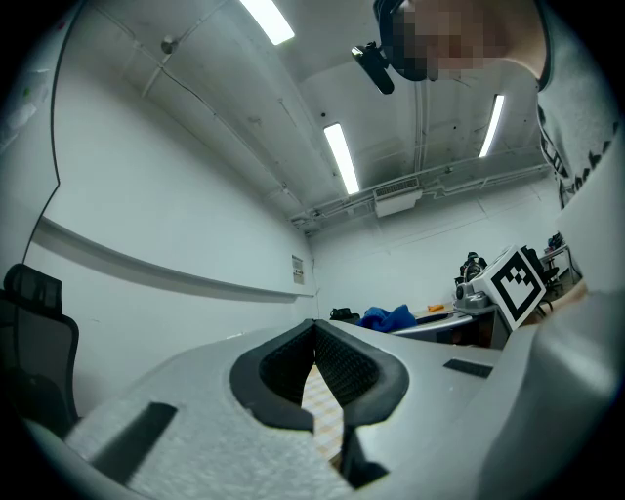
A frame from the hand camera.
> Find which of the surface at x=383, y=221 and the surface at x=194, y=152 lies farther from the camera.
the surface at x=383, y=221
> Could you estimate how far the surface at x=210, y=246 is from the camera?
4.4 feet
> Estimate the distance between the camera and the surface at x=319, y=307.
10.2 feet
